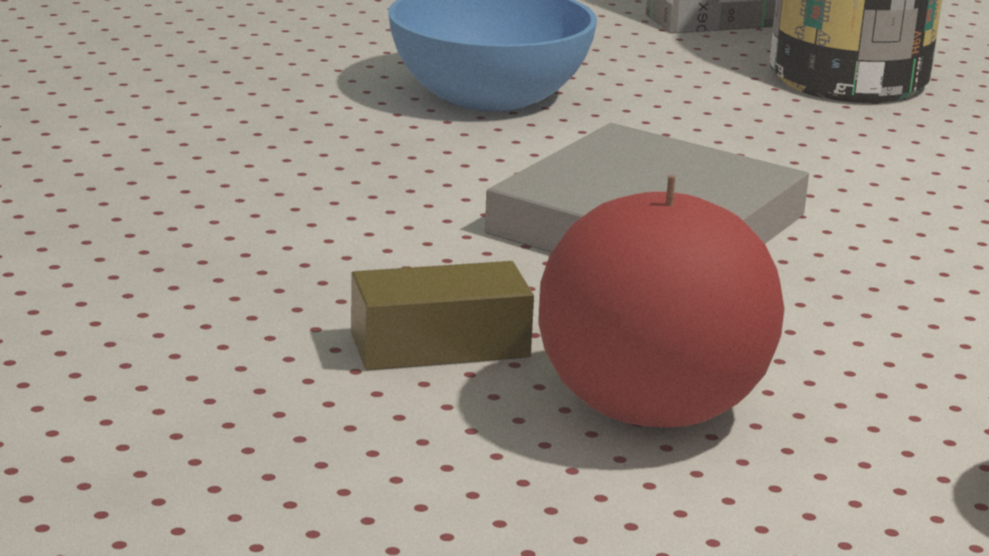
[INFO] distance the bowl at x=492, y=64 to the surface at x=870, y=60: 20.0 centimetres.
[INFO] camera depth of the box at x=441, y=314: 64.9 centimetres.
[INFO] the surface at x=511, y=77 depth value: 87.3 centimetres.
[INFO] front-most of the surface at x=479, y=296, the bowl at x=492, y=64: The surface at x=479, y=296.
